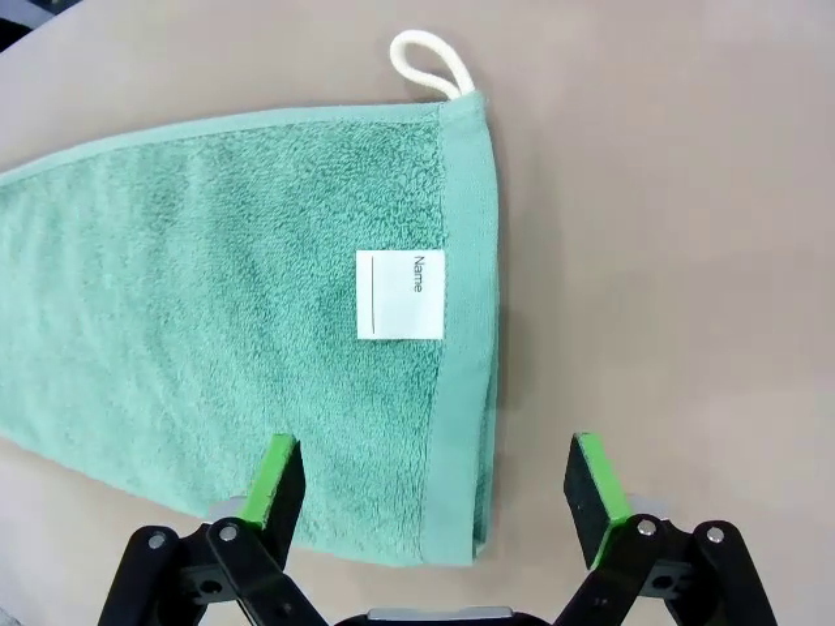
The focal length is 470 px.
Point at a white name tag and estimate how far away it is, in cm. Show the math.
Pixel: (401, 295)
Edge pixels: (356, 295), (444, 295)
Size in the image = 444 - 356 = 88 px
Real size ≈ 3.3 cm
Depth = focal length × real size / size in the image = 470 × 3.3 / 88 = 17.6 cm
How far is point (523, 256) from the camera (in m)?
0.164
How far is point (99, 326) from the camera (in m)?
0.205
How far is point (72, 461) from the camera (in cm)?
22.7
